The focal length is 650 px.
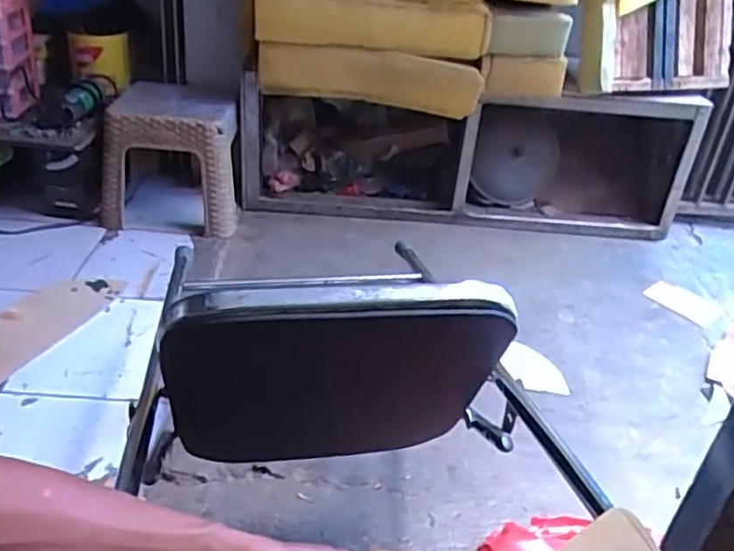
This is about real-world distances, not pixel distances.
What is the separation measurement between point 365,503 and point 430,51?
1.021 metres

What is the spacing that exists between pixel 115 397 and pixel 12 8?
0.893 m

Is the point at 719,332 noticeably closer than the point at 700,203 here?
Yes

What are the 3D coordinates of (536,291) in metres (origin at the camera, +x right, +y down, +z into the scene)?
(0.398, 0.036, 1.524)

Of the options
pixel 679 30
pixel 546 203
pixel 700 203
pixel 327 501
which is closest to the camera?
pixel 327 501

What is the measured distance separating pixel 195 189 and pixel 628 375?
3.913ft

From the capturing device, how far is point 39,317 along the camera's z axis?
1242mm

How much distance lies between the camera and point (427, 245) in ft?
5.508

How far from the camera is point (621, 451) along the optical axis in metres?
1.123

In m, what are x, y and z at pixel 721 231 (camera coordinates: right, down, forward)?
(1.224, -0.154, 2.235)

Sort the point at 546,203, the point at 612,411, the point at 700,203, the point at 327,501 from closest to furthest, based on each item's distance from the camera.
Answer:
the point at 327,501
the point at 612,411
the point at 546,203
the point at 700,203

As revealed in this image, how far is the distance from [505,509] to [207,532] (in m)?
0.691

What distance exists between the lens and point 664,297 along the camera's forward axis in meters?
1.576

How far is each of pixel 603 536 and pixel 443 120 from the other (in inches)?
51.06

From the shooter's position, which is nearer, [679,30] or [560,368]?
[560,368]

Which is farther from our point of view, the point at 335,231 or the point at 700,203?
the point at 700,203

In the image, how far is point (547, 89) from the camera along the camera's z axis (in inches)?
64.02

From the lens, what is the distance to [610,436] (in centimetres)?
115.2

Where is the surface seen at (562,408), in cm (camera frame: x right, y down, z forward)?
(36.1, 24.4, 121.2)

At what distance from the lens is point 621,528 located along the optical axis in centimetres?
52.6

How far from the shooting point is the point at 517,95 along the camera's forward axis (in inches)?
63.74

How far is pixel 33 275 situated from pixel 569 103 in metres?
1.333

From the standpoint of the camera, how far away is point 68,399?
1100mm
